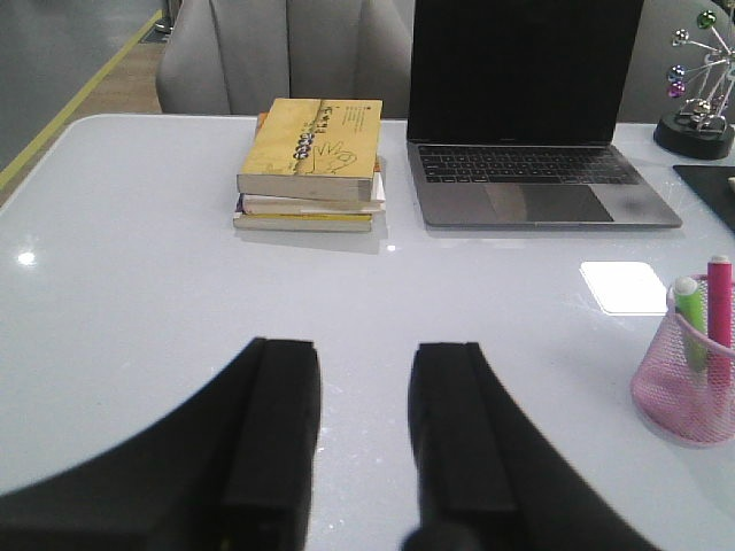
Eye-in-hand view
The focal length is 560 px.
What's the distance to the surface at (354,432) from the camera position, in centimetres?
Roughly 42.0cm.
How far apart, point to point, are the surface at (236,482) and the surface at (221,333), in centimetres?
Roughly 43.4cm.
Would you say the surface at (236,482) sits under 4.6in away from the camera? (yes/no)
Yes.
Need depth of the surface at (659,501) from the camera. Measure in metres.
Roughly 0.388m.
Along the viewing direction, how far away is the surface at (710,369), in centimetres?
Roughly 39.5cm.
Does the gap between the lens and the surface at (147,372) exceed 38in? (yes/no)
No.
